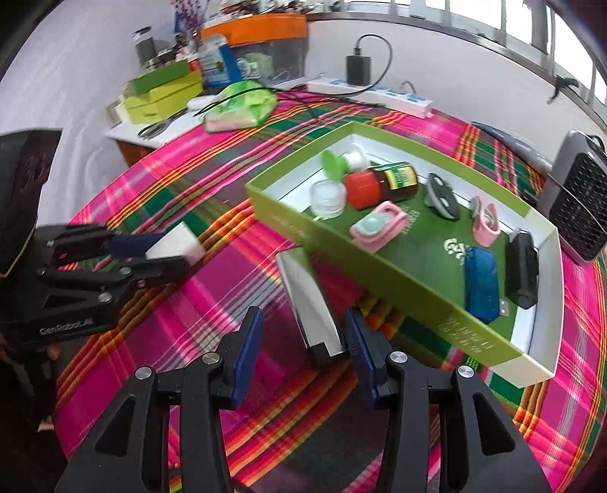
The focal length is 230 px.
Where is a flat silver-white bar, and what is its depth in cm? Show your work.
Location: (311, 303)
Edges: (293, 312), (325, 299)
Apparent span = √((325 − 293)² + (312 − 299)²) = 35 px
Real span ≈ 1.8 cm
Distance = focal length × real span / apparent span = 230 × 1.8 / 35 = 11.8 cm
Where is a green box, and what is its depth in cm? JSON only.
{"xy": [379, 280], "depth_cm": 12.3}
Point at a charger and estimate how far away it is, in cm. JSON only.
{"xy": [175, 242], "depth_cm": 15.0}
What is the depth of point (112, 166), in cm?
72.6
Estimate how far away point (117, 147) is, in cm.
69.7
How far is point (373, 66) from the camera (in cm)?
44.2
